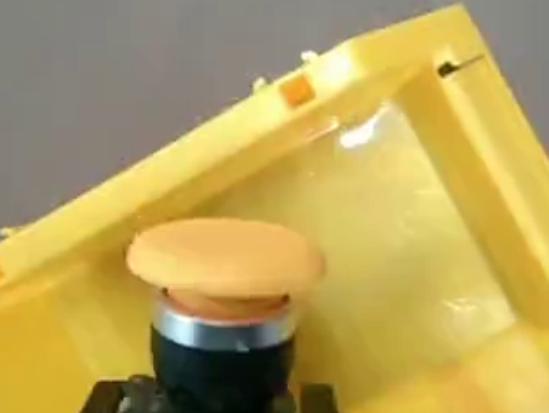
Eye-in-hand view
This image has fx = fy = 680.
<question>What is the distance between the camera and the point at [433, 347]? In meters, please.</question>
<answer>0.231 m</answer>
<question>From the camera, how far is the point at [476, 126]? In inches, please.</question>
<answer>7.4 in</answer>
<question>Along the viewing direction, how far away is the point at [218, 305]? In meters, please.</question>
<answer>0.128 m</answer>
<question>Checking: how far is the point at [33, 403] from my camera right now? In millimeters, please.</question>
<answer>205 mm</answer>
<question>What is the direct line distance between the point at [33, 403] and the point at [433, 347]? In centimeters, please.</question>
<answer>13.0 cm</answer>
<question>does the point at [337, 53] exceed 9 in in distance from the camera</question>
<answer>No</answer>
